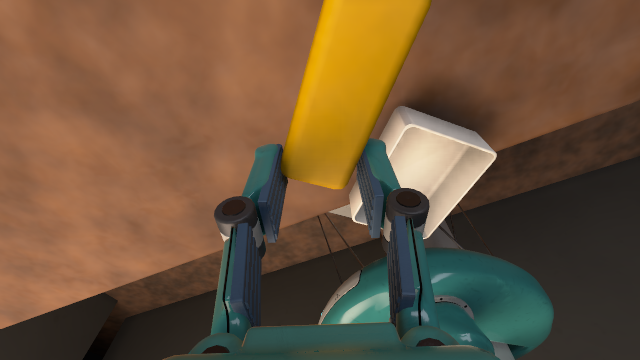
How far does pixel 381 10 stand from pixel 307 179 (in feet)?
0.242

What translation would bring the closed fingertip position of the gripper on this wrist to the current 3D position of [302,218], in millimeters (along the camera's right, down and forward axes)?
(-24, 53, 243)

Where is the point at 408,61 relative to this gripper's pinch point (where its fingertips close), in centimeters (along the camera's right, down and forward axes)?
(8.1, -10.8, 12.3)

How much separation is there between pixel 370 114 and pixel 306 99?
2.6cm

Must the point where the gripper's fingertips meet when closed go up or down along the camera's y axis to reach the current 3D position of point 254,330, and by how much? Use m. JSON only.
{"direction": "down", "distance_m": 0.033}

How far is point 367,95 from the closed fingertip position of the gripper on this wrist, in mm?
46

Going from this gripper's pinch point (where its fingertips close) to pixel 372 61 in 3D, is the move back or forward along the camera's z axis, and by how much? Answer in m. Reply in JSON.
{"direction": "back", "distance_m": 0.035}

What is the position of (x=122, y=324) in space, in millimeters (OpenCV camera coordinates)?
(-1516, 1109, 2158)

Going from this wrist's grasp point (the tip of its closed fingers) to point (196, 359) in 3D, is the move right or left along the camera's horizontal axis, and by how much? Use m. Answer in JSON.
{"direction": "left", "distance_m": 0.024}

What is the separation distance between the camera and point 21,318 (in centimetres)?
53.6

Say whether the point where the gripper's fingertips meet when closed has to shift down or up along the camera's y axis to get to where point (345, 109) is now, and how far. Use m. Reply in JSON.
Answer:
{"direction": "up", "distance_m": 0.027}

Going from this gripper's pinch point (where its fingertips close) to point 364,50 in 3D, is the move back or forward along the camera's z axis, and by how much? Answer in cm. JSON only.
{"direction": "back", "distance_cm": 3.7}

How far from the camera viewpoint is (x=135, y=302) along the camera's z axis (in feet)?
6.796

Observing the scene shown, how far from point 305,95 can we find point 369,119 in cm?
2.8

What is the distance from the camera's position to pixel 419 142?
0.307m

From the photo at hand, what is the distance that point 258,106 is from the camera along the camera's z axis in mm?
285

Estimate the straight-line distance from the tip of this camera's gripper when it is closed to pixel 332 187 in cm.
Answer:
0.7

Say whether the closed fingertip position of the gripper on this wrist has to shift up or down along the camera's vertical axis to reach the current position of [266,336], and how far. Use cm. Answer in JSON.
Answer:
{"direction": "down", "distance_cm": 3.4}

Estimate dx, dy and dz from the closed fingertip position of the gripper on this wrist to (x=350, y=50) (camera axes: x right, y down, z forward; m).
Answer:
(0.010, -0.045, -0.037)

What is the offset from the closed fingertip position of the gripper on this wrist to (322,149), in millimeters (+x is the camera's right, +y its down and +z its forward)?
(0, -12, -13)
